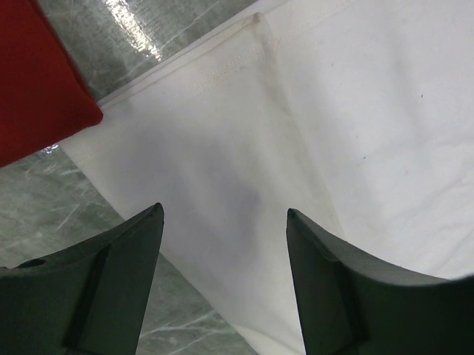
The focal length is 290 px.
In the photo, does the white cloth near column 326, row 109 appear to the left of the hand? (yes/no)
Answer:
no
The white cloth near column 326, row 109 — how far ahead of the fingertips along the approach axis? Report lengths in cm.
Answer:
8.3 centimetres
